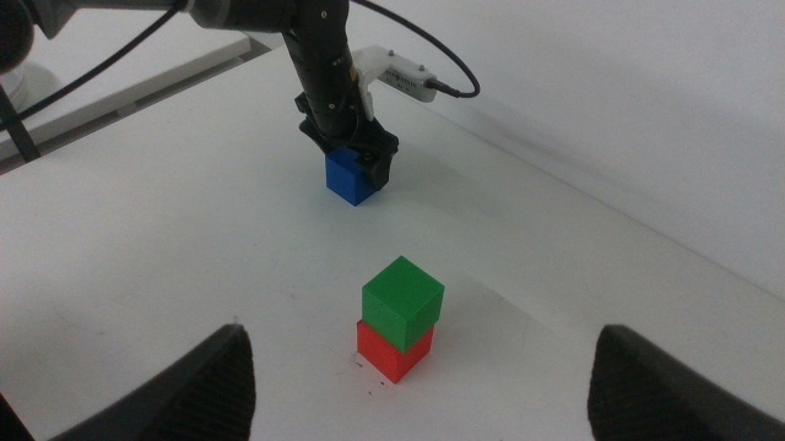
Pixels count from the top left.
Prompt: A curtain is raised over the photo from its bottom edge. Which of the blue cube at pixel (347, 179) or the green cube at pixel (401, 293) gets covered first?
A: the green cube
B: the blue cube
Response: A

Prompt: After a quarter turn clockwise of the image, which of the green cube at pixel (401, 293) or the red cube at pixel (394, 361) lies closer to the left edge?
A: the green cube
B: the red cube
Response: B

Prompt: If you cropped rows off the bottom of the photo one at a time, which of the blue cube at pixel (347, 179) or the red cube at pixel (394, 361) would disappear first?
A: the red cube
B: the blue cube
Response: A

